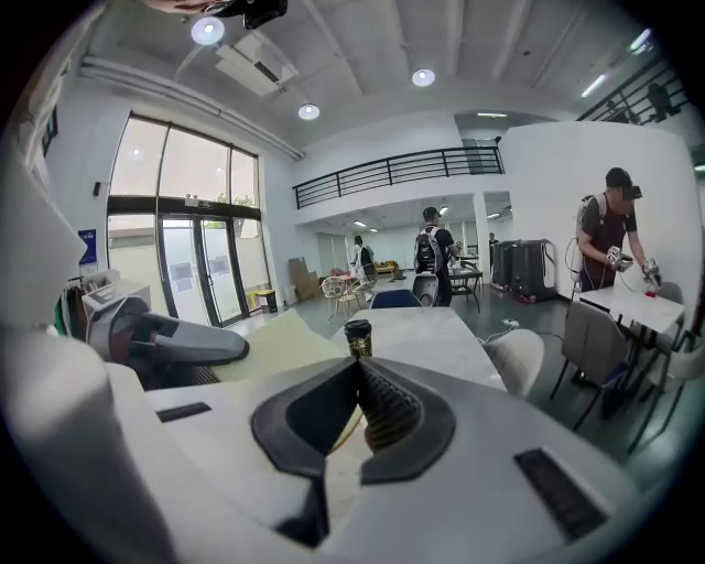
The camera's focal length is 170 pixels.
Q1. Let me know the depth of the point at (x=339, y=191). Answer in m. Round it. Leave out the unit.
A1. 4.46

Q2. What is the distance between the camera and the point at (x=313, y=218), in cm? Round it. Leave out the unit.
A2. 475

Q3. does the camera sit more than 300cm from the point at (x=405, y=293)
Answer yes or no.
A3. no

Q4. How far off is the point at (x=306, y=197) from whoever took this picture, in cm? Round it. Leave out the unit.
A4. 484

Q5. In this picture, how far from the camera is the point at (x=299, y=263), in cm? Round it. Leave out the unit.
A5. 482

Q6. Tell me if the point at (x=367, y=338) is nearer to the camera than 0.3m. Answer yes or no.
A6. no

